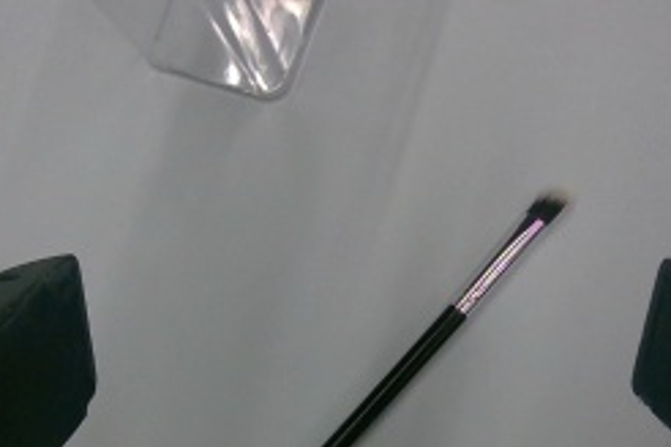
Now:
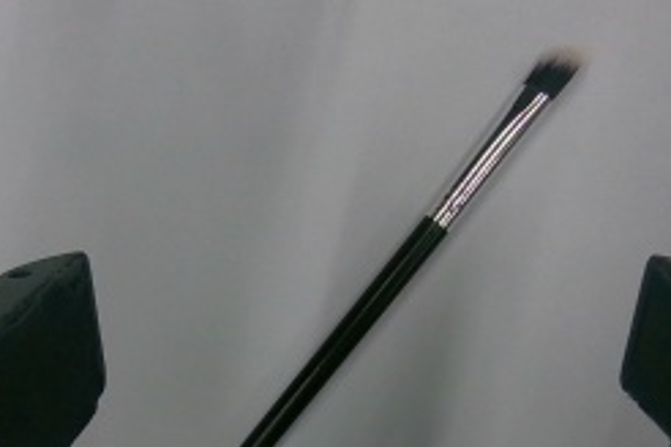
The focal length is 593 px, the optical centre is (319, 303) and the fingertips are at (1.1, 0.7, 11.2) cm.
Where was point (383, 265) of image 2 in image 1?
[417, 338]
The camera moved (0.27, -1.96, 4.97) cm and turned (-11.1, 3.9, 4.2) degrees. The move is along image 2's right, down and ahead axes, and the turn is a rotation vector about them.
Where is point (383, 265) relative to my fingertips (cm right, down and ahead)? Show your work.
Match in image 1: (417, 338)
Lens distortion: small
Corrected for the turn = (417, 338) rotated by (11.1, -3.9, -4.2) degrees = (375, 217)
Shift in y = 217 − 265 = -48 px
Pixels from centre = 217 − 303 = -86 px
Depth = (focal length × move down − pixels from centre × move ahead) / shift = (593 × (-1.96) − (-86) × 4.97) / (-48) = (-1162.28 − (-427.42)) / (-48) = -734.86 / (-48) = 15.3 cm
Right of the camera = (x − centre x) × depth / focal length = (383 − 319) × 15.3 / 593 = 1.7 cm
Down from the camera = (y − centre y) × depth / focal length = (265 − 303) × 15.3 / 593 = -1.0 cm
From the fingertips = (right, down, depth) − fingertips = (1.7, -1.0, 15.3) − (1.1, 0.7, 11.2) = (0.6, -1.7, 4.1) cm
Between the fingers? no
